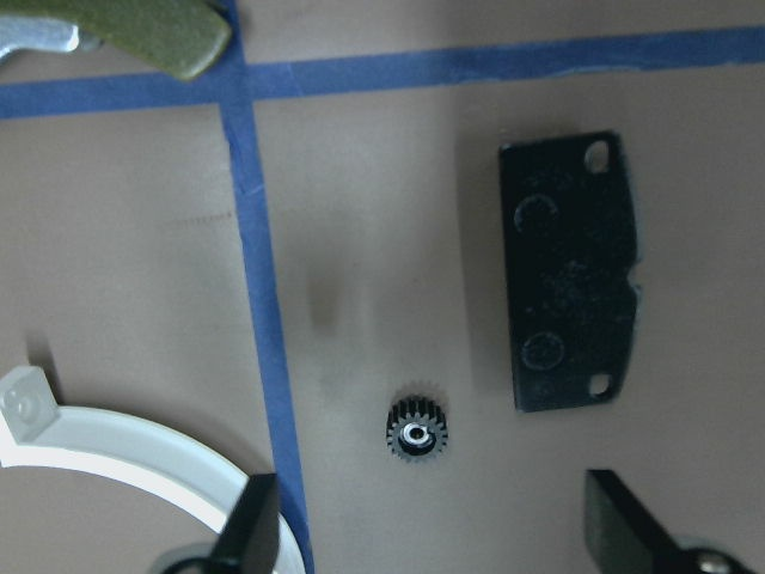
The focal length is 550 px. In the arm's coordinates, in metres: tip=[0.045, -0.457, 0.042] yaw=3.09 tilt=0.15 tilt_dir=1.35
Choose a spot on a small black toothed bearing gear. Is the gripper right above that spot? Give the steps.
Small black toothed bearing gear: at (418, 433)
Spot straight below the gripper: (424, 427)
Gap right in the picture ≈ -0.002 m
Gap up in the picture ≈ -0.004 m
Picture right, in the arm's axes = (cos(yaw), sin(yaw)) = (cos(3.09), sin(3.09)) = (-0.999, 0.052)
Picture up, in the arm's axes = (-sin(yaw), cos(yaw)) = (-0.052, -0.999)
Move = gap right × picture right + gap up × picture up = -0.002 × (-0.999, 0.052) + (-0.004) × (-0.052, -0.999) = (0.002, 0.004) m
Goal = tip + move = (0.045, -0.457) + (0.002, 0.004) = (0.047, -0.453) m
Length of the move = √(0.002² + 0.004²) = 0.004 m
Lined up (within 0.02 m)? 0.004 < 0.02, so yes
